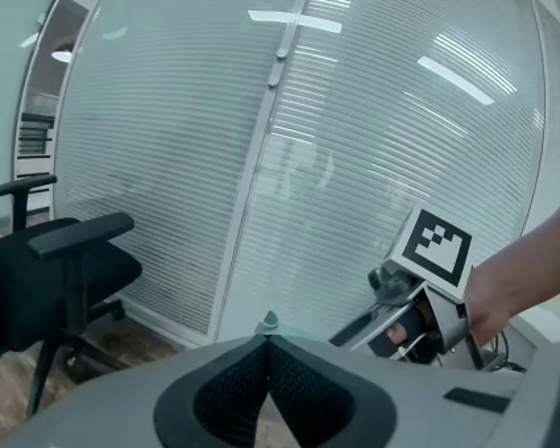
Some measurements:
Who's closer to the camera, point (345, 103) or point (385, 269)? Point (385, 269).
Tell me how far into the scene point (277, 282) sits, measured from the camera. Around 27.3 inches.
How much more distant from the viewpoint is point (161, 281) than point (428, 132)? Around 7.8 inches.
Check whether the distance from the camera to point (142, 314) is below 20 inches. No.
